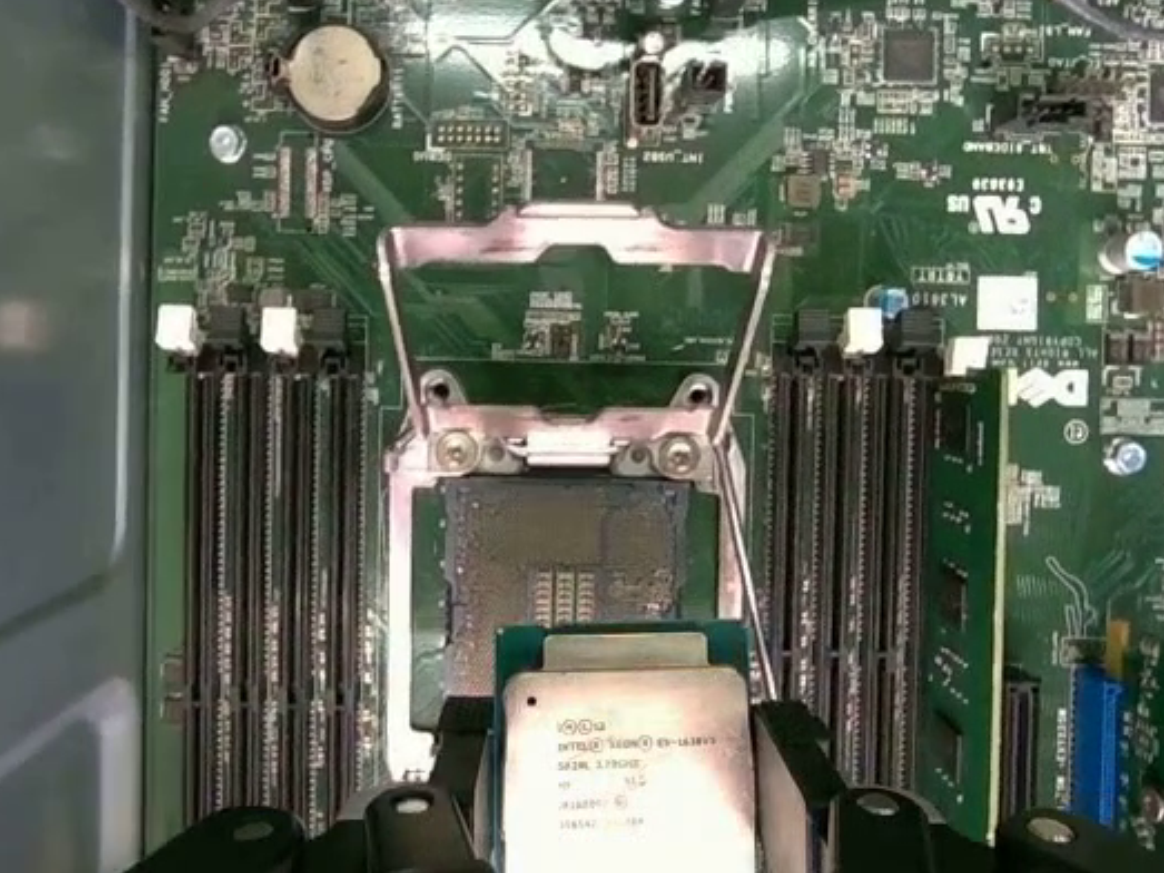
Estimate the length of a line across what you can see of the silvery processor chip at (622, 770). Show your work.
Real size ≈ 3.9 cm
Endpoints: (504, 770), (753, 770)
Apparent size = 753 - 504 = 249 px
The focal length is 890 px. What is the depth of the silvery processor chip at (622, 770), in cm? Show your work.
Depth = focal length × real size / apparent size = 890 × 3.9 / 249 = 13.9 cm
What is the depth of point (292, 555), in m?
0.188
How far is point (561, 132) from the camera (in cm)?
18.9
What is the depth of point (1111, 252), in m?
0.186
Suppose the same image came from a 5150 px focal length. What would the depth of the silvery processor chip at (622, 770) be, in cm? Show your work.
Depth = focal length × real size / apparent size = 5150 × 3.9 / 249 = 80.7 cm
